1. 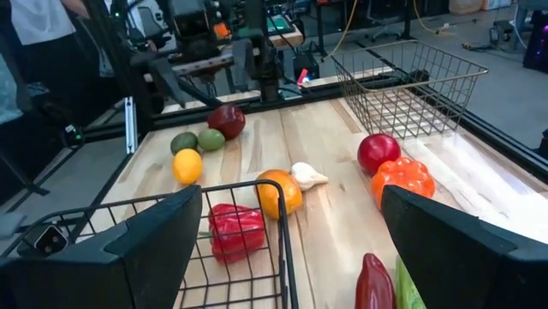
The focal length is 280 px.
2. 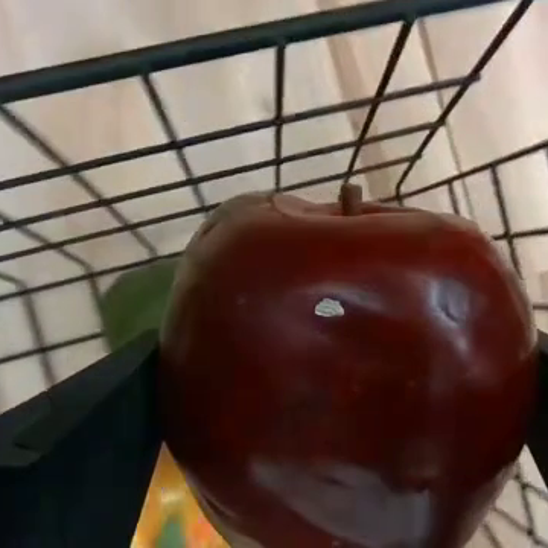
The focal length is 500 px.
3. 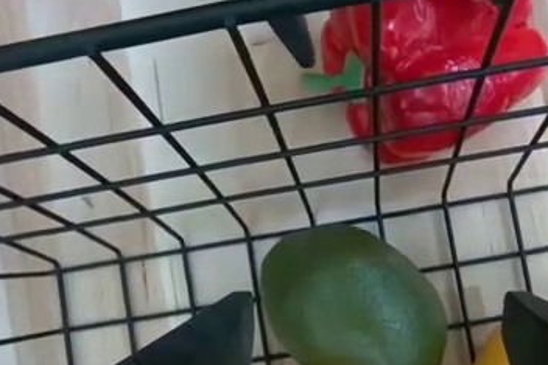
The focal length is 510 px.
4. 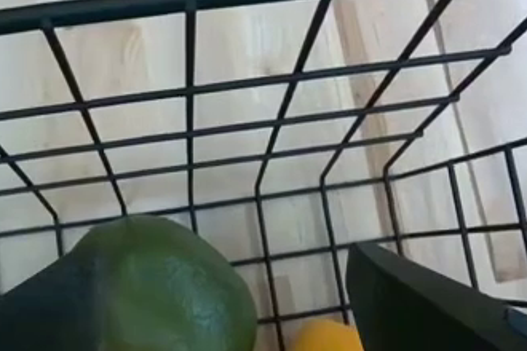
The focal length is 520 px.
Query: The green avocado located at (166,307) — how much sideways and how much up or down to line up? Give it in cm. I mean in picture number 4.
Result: Left: 1.8 centimetres, down: 4.1 centimetres
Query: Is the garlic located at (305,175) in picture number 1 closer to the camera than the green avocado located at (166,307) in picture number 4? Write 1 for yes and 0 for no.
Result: 0
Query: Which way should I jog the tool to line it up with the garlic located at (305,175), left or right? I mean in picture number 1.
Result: Right
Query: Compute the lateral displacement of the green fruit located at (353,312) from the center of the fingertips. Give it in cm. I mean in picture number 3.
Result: Left: 0.7 centimetres
